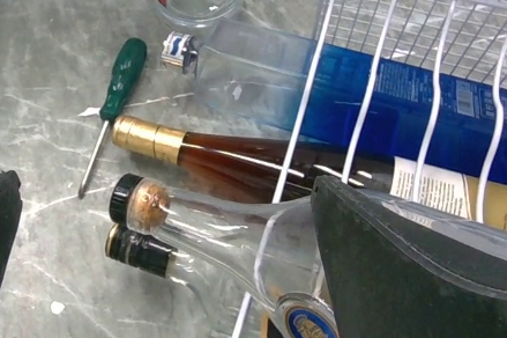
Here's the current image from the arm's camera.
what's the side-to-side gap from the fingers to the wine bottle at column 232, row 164 4.4 cm right
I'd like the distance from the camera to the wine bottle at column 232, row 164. 39.0 cm
